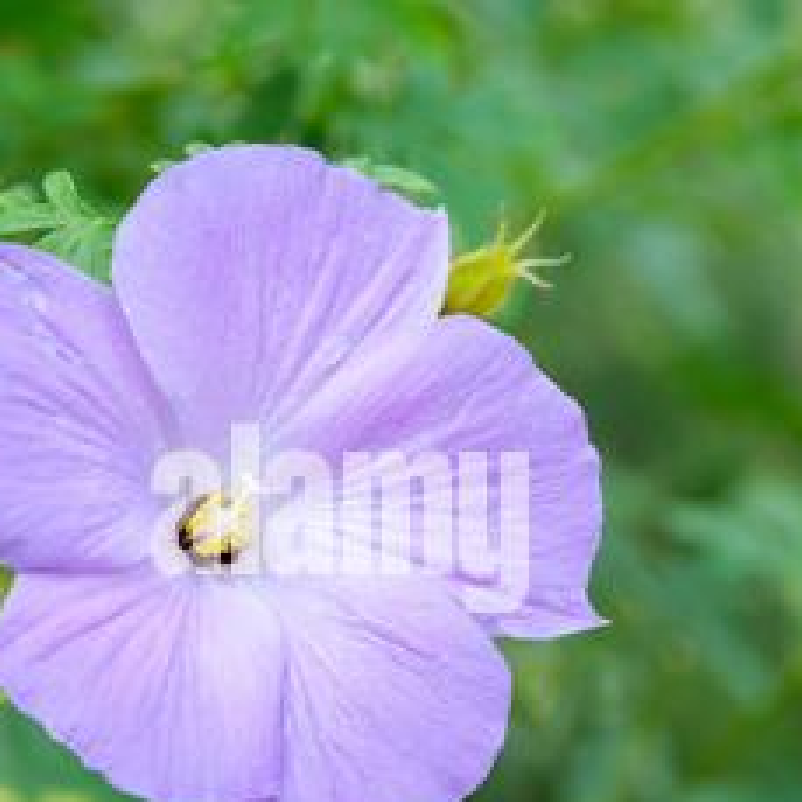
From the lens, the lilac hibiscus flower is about 451 mm away.
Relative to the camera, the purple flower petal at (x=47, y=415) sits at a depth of 429 mm.
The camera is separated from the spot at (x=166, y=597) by 439 mm.
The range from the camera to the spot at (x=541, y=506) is 444 mm.
